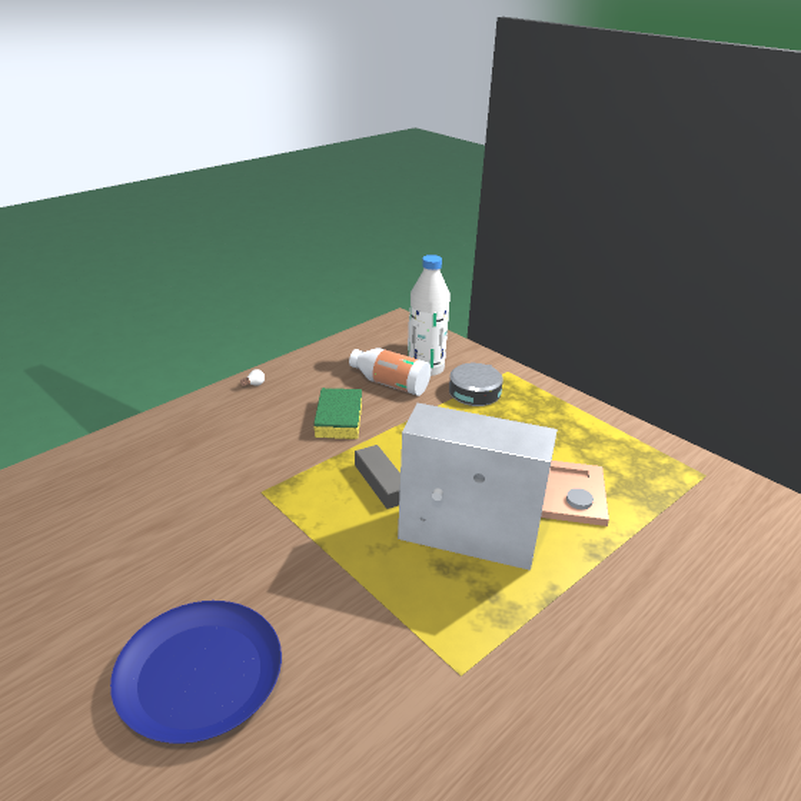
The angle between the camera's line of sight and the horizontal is 33°.
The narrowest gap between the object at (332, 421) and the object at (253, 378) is 4.2 inches.
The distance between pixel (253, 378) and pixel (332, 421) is 7.3 inches.
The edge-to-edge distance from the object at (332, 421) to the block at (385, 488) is 2.2 inches.
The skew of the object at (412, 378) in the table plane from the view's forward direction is 62°.
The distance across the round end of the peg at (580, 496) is 1.3 inches.
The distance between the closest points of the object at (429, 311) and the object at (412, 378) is 0.8 inches.
